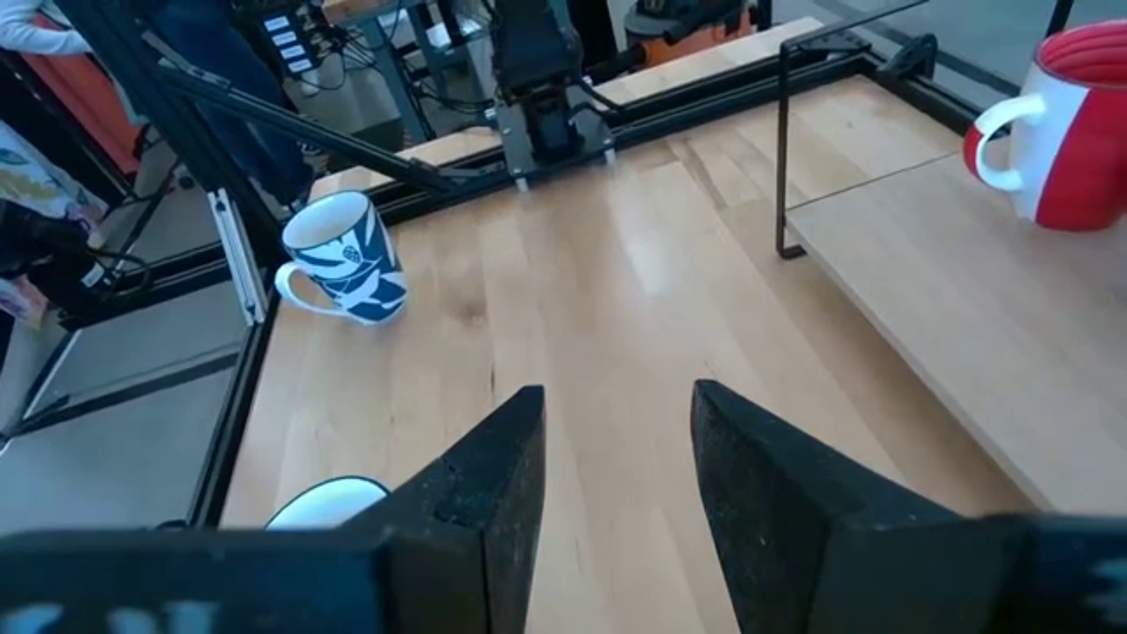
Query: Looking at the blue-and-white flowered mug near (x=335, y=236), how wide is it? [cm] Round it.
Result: About 10 centimetres
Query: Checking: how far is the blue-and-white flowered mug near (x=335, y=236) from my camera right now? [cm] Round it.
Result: About 48 centimetres
